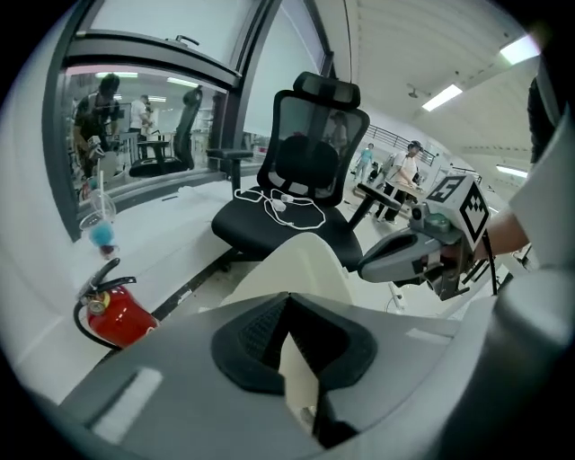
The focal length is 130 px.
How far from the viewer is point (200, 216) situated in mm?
482

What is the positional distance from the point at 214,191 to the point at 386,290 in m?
1.39

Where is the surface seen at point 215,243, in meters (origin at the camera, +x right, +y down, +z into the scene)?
(-0.350, 0.077, 0.618)

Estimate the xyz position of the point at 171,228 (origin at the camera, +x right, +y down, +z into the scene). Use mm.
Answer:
(-395, 1, 382)

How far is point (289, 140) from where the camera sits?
24.86 inches

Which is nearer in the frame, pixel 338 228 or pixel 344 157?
pixel 338 228

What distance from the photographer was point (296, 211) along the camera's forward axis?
56.8 centimetres

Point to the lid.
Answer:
(296, 265)

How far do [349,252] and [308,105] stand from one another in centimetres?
75.6

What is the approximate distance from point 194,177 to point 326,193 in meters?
0.78

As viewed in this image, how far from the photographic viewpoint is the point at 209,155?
1.140 ft

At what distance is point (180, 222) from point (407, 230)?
0.63 metres

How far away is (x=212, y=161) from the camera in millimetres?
853

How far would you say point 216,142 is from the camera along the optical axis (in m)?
0.78

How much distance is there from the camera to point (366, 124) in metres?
0.56

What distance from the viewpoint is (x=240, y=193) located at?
21.35 inches

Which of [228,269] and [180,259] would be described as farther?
[228,269]

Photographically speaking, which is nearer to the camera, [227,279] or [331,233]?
[331,233]
